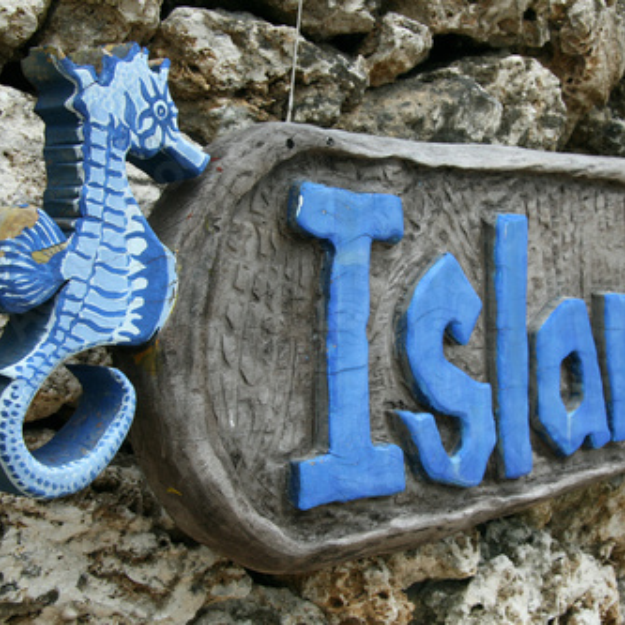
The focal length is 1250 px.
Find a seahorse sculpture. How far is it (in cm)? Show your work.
Location: (74, 269)
Edge pixels: (25, 494), (122, 47)
Span in the image = sqrt((122 - 25)**2 + (494 - 47)**2) = 457 px
Real span ~ 39.5 cm
Depth = focal length * real span / span in the image = 1250 * 39.5 / 457 = 108.0 cm
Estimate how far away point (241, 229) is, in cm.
119.6
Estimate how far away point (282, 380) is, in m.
1.228
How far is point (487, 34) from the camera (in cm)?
163.0
